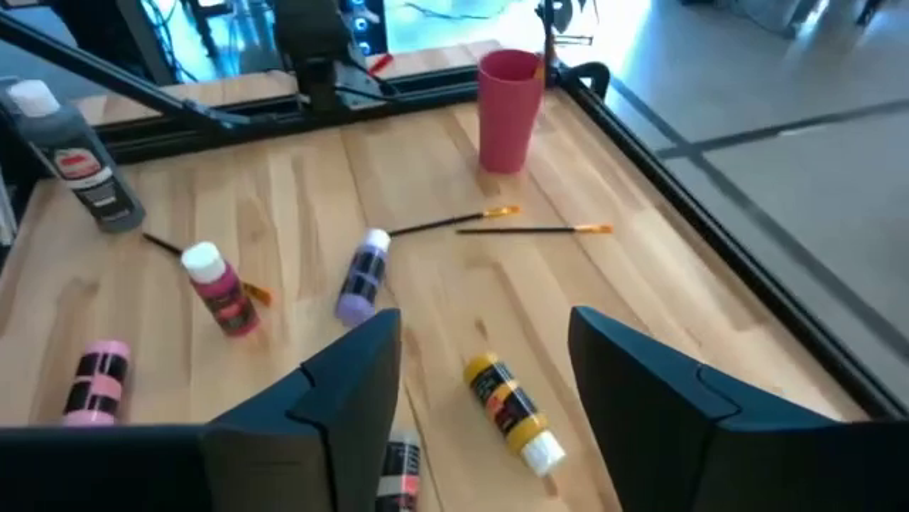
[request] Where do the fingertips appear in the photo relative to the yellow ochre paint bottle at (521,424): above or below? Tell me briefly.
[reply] The fingertips appear above the yellow ochre paint bottle at (521,424) in the photo.
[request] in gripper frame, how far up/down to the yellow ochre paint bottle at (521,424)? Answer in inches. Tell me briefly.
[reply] Shift 7.3 inches down.
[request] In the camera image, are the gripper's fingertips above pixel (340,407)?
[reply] Yes.
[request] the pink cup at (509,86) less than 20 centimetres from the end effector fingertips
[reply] no
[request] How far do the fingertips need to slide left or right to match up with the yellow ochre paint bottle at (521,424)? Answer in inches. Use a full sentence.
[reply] I need to move sideways to line up with the yellow ochre paint bottle at (521,424), and the move is 1.6 inches to the right.
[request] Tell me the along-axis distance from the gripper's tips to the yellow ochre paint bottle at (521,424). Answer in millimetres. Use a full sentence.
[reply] The approach depth from the fingertips to the yellow ochre paint bottle at (521,424) is about 182 millimetres.
